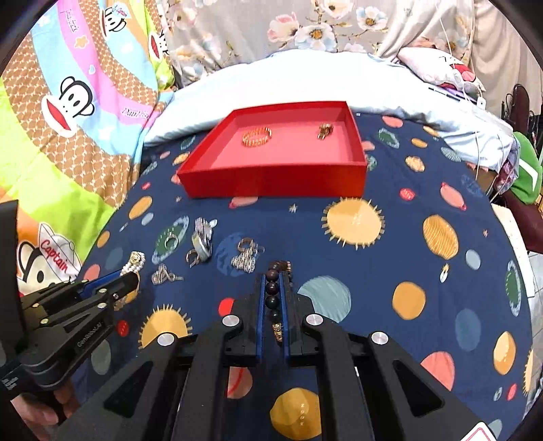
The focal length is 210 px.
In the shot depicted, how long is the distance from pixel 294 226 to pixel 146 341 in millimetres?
206

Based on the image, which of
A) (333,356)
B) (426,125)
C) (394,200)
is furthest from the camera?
(426,125)

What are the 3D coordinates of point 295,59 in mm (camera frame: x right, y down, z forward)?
(114, -848, 801)

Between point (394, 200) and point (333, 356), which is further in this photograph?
point (394, 200)

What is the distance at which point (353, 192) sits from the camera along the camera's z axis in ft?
0.76

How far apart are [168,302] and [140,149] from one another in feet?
1.51

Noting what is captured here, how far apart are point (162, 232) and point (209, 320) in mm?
150

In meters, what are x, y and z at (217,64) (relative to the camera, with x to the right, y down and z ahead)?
(-0.319, -0.952, 0.916)

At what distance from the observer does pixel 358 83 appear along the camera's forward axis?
1.615ft

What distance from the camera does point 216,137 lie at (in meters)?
0.35

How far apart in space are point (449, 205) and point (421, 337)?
0.18 m

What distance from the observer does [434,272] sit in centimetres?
16.1

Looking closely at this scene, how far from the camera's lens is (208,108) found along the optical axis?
483mm

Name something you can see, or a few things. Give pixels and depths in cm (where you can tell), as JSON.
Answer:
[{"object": "silver necklace", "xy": [163, 275]}, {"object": "pale pillow", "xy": [288, 78], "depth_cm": 58.7}, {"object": "navy planet-print cover", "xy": [407, 271], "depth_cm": 17.0}, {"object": "dark bead bracelet", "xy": [272, 295]}]

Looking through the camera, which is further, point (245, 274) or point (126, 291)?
point (245, 274)

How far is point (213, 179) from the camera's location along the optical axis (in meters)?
0.26

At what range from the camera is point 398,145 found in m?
0.30

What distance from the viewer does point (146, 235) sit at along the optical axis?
26.7 cm
